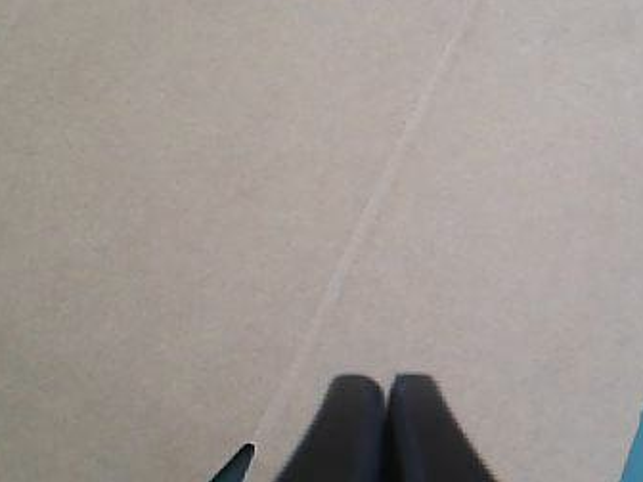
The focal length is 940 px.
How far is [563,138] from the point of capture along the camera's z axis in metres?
0.301

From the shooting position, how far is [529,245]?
0.293 meters

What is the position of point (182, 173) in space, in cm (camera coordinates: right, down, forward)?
(-4.3, -2.1, 29.4)

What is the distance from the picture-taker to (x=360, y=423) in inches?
4.10

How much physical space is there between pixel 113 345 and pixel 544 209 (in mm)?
138

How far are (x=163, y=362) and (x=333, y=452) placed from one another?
19.0cm

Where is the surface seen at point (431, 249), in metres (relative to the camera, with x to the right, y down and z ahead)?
(0.034, 0.003, 0.292)

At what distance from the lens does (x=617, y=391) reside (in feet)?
0.935

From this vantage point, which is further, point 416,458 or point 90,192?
point 90,192

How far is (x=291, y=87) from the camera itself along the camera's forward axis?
301 mm

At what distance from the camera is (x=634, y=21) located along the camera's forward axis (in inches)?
12.20

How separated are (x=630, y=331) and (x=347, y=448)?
0.212m

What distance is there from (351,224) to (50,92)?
10.2 centimetres

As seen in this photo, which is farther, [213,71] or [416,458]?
[213,71]

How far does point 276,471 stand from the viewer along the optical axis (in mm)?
276

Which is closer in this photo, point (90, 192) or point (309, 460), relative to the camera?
point (309, 460)

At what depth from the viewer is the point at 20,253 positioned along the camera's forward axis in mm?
287

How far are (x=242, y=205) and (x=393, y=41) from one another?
74 mm

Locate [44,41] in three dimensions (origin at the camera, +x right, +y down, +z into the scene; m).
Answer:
(-0.087, -0.063, 0.301)

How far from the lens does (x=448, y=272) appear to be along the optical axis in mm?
290

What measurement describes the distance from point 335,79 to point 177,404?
0.367 ft
